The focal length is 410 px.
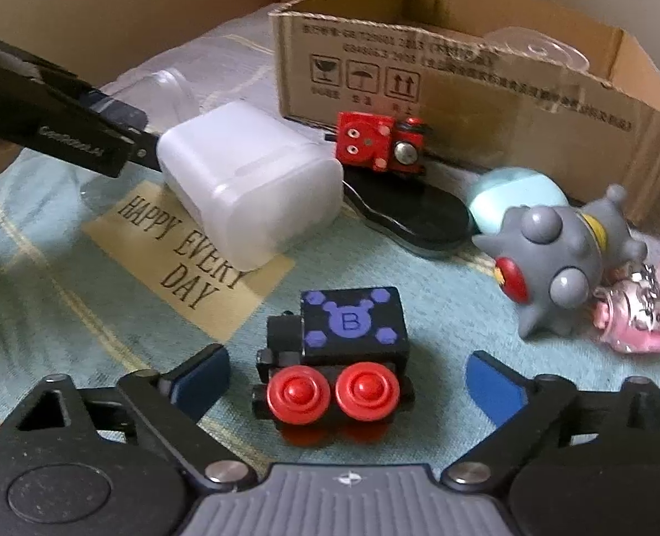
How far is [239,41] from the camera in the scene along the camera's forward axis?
36.3cm

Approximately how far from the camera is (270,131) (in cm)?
18.9

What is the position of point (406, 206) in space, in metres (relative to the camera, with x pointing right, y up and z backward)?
(0.037, 0.030, -0.198)

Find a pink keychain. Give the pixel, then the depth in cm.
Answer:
(646, 320), 13.6 cm

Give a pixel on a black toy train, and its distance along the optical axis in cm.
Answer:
(342, 348), 13.2 cm

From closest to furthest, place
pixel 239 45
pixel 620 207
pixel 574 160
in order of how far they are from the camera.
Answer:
pixel 620 207, pixel 574 160, pixel 239 45

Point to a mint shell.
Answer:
(513, 198)

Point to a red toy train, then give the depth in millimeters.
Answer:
[380, 143], 191 millimeters

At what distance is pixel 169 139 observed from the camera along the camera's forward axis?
0.637 ft

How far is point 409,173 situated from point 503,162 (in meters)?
0.06

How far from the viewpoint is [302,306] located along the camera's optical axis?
14.3 centimetres

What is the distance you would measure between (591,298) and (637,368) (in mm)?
45

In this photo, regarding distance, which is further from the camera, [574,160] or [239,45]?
[239,45]

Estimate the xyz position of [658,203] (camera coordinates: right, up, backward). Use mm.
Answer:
(231, 44, -221)

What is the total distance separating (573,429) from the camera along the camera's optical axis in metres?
0.08

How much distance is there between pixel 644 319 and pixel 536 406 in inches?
4.26

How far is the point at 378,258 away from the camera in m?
0.19

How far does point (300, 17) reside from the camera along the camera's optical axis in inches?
8.14

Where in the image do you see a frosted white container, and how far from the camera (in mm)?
(253, 187), 162 mm

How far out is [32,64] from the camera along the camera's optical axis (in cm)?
17.5

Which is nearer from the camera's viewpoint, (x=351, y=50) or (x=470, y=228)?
(x=470, y=228)

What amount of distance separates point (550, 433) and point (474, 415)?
8.0 centimetres
